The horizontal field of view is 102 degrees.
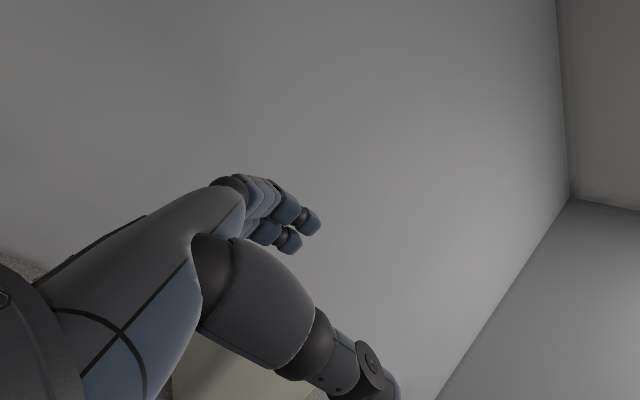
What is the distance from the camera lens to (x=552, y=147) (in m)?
1.413

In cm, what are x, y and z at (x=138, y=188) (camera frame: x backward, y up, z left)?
(-50.5, 2.2, 35.0)

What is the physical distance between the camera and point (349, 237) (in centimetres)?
82.7

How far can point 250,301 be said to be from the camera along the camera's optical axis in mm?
68

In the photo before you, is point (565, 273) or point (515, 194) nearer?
point (515, 194)

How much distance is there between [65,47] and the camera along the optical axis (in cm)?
40.6

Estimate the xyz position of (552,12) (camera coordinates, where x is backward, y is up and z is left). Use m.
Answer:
(-1.059, 0.758, -0.940)

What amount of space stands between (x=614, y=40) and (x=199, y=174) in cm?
158.5

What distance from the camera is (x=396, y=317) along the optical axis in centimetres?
109.2

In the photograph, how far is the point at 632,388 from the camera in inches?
45.76

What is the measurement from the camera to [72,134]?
1.434 feet

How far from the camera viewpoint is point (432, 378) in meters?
1.445

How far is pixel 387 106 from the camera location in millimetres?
761

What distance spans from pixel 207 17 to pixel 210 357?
59.6cm

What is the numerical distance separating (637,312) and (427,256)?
1.177m

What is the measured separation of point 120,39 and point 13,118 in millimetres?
200

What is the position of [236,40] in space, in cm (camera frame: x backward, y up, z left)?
(-52.1, 31.7, 16.6)

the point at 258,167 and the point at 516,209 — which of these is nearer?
the point at 258,167

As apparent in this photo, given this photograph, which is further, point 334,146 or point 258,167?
point 334,146

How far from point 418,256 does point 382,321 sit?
0.976ft

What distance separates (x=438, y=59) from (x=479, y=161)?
489mm

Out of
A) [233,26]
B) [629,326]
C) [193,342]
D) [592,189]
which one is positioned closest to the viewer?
[193,342]

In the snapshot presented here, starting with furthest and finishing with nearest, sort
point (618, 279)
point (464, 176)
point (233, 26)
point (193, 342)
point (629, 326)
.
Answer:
point (618, 279) → point (629, 326) → point (464, 176) → point (233, 26) → point (193, 342)
